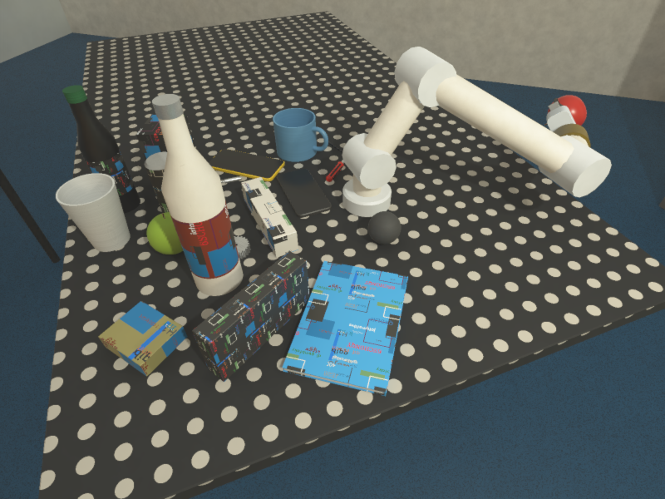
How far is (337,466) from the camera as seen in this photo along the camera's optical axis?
41.94 inches

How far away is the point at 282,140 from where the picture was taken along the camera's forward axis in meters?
0.904

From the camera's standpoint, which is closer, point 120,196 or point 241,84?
point 120,196

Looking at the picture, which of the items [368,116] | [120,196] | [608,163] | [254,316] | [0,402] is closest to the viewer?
[254,316]

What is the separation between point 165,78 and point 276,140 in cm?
58.5

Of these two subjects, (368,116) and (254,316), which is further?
(368,116)

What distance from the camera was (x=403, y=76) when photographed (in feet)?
2.231

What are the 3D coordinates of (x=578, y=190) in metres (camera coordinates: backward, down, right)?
(-0.665, -0.093, 0.389)

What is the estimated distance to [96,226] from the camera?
2.250 feet

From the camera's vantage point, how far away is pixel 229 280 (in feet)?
2.132

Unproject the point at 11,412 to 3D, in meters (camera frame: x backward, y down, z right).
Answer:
(-1.182, 0.456, -0.902)

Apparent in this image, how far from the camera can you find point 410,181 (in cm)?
87.1

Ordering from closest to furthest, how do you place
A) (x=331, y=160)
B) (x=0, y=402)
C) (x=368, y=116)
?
(x=331, y=160)
(x=368, y=116)
(x=0, y=402)

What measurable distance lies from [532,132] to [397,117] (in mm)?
210

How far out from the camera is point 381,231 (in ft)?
2.296

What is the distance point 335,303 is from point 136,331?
0.281 meters

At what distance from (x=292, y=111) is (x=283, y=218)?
1.099ft

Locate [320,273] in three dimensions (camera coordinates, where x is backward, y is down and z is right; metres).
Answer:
(-0.677, 0.038, -0.019)

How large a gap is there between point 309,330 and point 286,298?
57 millimetres

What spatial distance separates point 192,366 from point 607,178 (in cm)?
205.8

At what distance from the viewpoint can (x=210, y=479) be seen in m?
0.470

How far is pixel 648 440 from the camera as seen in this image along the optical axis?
110.1 centimetres

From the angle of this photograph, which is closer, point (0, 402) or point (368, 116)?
point (368, 116)
